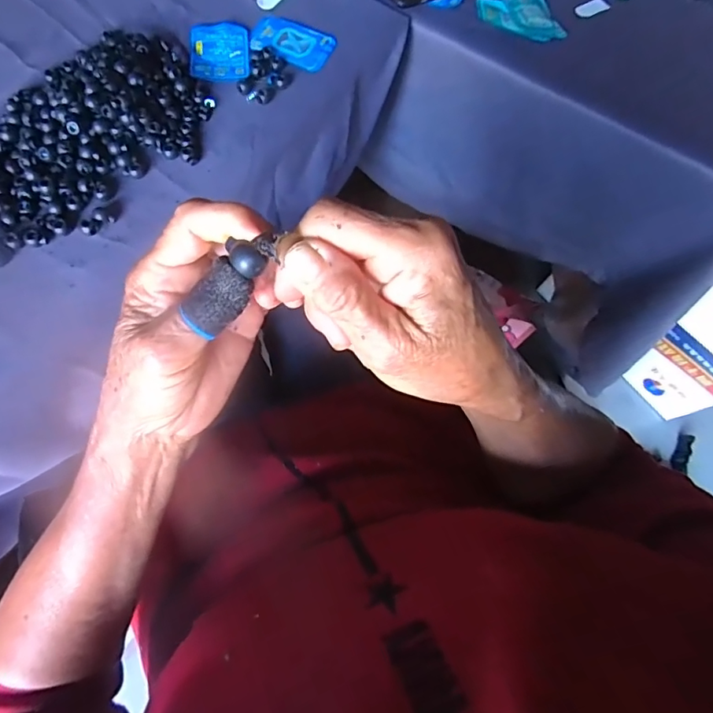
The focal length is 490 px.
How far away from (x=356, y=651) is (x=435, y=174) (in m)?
0.69

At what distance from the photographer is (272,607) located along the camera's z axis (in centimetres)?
24.0

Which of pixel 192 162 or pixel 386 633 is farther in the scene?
pixel 192 162

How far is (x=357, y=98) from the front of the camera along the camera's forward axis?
584 millimetres

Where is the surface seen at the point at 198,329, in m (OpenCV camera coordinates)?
(-0.066, -0.012, 0.196)

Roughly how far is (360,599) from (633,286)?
25.50 inches

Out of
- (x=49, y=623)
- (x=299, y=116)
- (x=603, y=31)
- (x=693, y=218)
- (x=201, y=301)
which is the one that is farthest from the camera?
(x=603, y=31)

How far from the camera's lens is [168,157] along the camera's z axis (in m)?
0.45

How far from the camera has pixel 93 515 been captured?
0.775 ft

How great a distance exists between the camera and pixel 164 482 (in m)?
0.25

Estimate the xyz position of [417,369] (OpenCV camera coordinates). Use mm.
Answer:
(22, 4, 196)

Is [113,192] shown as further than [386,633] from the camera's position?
Yes

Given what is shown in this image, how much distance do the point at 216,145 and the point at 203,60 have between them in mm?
130

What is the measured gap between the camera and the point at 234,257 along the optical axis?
18.2 cm

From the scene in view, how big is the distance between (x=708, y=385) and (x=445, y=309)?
90.8 cm

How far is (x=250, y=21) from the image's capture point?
0.54 metres

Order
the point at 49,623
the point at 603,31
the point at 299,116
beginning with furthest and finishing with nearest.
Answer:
the point at 603,31 → the point at 299,116 → the point at 49,623

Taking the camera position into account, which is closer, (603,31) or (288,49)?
(288,49)

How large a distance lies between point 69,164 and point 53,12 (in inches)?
10.06

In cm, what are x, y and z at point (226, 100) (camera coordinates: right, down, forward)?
(-14.2, -27.6, 48.7)

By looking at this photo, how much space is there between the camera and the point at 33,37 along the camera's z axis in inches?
19.03

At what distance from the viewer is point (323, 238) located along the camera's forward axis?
0.607 ft

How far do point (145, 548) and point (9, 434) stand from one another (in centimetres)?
21.4
